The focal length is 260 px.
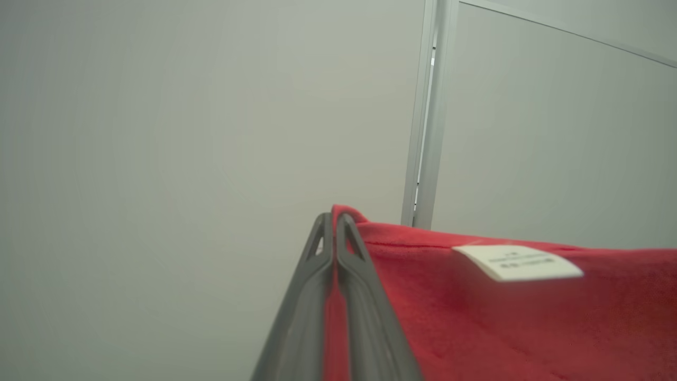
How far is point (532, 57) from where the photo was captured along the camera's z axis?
0.573 m

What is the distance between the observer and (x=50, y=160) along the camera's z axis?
412mm

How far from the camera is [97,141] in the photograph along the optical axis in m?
0.427

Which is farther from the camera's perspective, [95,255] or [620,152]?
[620,152]

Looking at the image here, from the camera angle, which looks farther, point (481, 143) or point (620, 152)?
point (620, 152)

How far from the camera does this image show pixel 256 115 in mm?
482

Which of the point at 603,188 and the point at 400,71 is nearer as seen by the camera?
the point at 400,71

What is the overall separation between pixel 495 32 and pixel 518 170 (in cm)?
31.4

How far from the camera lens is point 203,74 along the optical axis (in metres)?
0.452

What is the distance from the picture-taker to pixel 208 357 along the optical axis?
1.654ft

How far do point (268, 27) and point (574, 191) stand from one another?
814 mm

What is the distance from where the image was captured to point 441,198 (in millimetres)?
581

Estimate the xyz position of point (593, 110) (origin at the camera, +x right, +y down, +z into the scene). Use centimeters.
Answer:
(64.4, -23.9, 63.1)

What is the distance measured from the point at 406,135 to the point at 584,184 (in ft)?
1.702

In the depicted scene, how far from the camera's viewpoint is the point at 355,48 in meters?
0.501

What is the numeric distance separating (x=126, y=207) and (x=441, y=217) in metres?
0.624

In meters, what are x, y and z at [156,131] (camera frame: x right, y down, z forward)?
(-0.322, -0.128, 0.449)

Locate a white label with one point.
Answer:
(520, 261)
